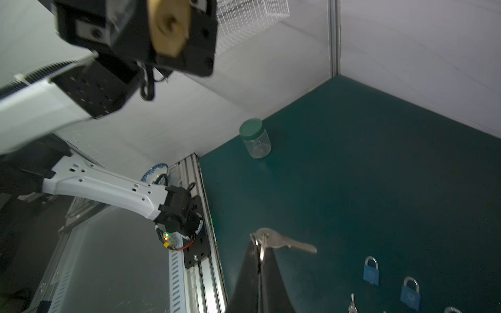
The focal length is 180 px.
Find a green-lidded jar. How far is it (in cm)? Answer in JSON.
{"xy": [254, 137], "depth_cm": 54.8}
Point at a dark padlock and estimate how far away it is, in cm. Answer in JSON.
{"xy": [371, 272], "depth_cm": 33.1}
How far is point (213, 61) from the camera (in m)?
0.16
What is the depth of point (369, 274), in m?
0.33
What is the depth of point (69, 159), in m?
0.33
